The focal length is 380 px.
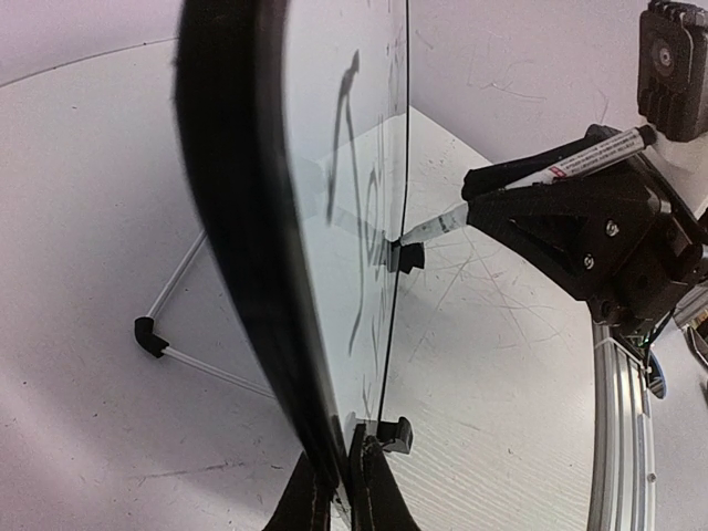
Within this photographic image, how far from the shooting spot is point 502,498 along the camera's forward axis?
0.709ft

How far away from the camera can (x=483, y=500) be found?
0.691 feet

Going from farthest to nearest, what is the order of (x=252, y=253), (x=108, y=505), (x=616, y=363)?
(x=616, y=363)
(x=108, y=505)
(x=252, y=253)

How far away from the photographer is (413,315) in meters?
0.30

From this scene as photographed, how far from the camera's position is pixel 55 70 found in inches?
12.10

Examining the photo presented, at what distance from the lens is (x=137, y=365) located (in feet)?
0.60

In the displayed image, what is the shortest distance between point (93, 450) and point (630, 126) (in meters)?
0.77

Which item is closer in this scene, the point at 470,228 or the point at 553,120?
the point at 470,228

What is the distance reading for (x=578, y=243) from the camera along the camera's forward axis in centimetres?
15.0

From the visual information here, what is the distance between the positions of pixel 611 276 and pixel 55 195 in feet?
1.16

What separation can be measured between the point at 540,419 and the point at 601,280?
0.638ft

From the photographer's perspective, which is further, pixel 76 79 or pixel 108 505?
pixel 76 79

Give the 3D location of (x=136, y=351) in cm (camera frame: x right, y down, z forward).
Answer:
(-11.9, 5.3, 18.9)

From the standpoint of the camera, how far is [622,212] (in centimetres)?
12.3

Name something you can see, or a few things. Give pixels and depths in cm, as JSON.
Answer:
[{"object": "marker", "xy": [559, 175], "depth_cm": 14.2}]

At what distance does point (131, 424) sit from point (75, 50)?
0.46m

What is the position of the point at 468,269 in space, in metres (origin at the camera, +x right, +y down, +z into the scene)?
(0.127, 0.011, 0.373)

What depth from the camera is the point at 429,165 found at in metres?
0.49
